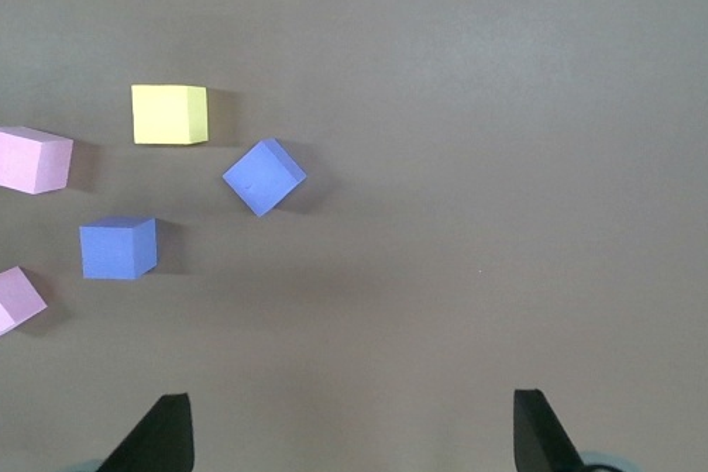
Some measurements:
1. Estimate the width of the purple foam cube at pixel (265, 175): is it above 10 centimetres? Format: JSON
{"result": false}
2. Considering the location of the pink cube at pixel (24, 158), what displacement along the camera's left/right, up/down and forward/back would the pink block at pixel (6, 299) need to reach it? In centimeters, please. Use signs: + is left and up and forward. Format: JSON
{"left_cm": -5.8, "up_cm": 16.4, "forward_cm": -5.3}
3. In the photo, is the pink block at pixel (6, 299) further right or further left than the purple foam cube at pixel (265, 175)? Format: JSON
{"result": "left"}
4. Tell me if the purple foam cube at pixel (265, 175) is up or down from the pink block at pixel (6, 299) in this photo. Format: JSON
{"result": "up"}
